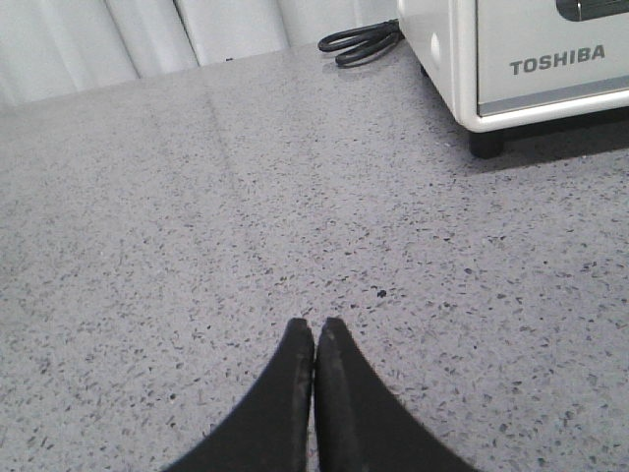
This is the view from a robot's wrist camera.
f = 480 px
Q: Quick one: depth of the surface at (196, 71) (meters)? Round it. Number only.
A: 0.55
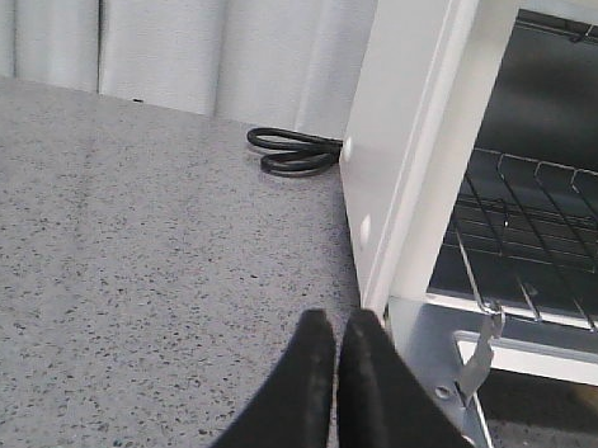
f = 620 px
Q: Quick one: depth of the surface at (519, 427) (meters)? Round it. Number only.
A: 0.29
